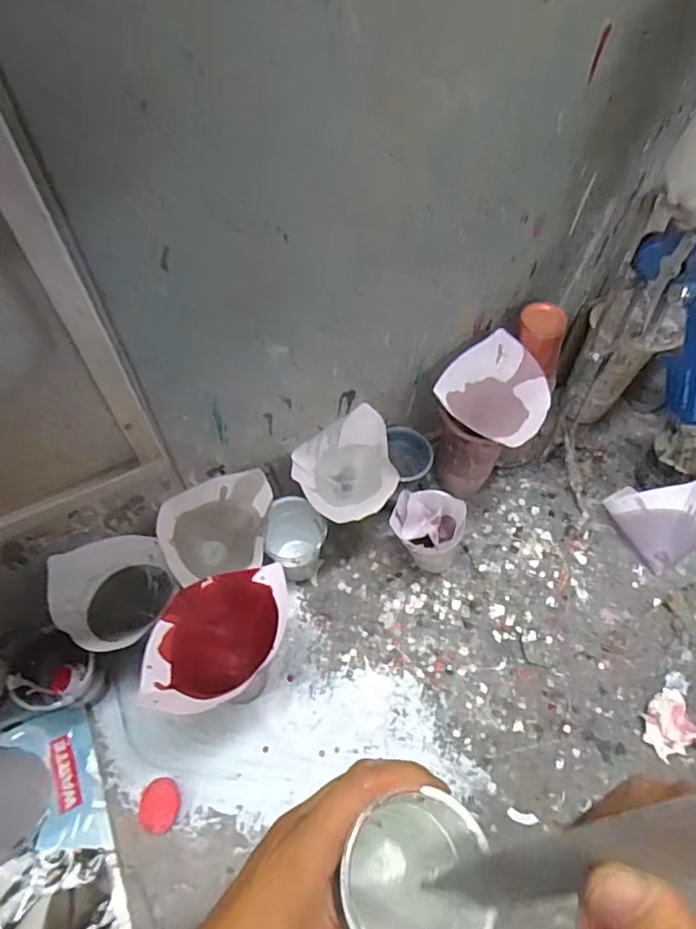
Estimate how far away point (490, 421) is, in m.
0.600
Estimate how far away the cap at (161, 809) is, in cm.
53.0
